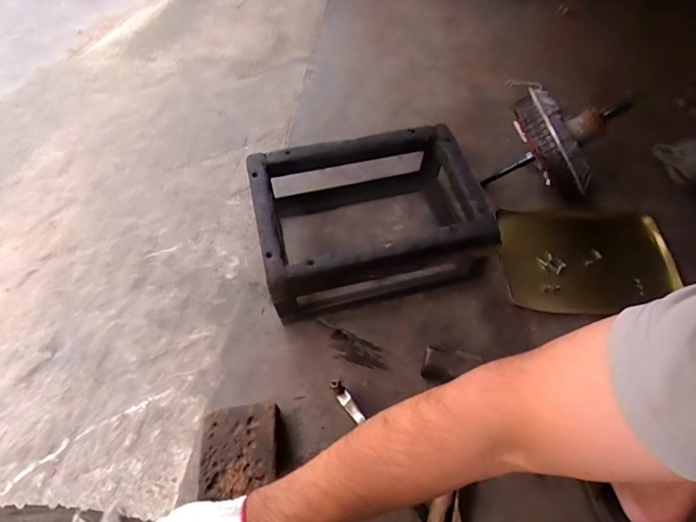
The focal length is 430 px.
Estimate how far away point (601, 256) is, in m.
0.77
